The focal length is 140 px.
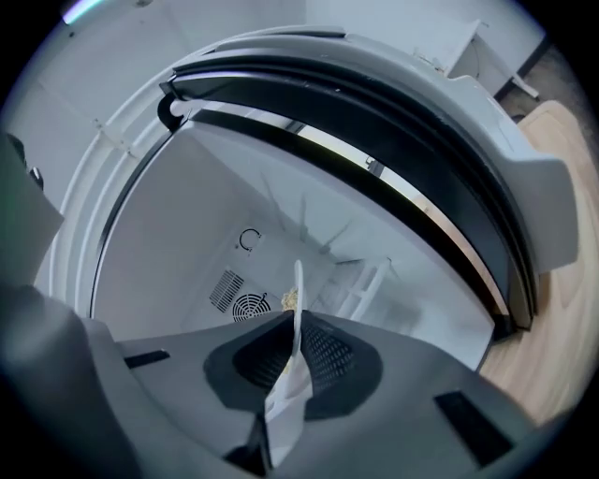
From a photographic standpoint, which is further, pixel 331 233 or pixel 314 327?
pixel 331 233

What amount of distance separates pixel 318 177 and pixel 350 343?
9.8 cm

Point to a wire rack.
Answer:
[360,286]

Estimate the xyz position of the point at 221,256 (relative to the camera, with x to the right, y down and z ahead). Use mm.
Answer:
(-168, 31, 280)

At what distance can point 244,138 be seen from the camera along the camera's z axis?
9.1 cm

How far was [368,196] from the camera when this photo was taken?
0.082 meters

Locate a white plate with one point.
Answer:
(298, 280)

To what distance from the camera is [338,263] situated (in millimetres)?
238

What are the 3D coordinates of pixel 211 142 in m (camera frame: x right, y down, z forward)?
(-0.083, -0.093, 0.104)

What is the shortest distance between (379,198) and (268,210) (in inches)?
6.16

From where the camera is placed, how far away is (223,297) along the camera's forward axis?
10.48 inches

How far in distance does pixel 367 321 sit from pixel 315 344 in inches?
9.28

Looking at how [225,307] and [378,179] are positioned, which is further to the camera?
[225,307]

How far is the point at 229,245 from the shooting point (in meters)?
0.284

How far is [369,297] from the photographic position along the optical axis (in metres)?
0.107

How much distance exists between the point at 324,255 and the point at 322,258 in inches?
0.54

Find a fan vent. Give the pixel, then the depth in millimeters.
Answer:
[248,304], 261 millimeters

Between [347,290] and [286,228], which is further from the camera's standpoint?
[286,228]

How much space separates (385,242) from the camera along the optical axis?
0.315 ft

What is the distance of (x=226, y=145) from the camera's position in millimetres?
99
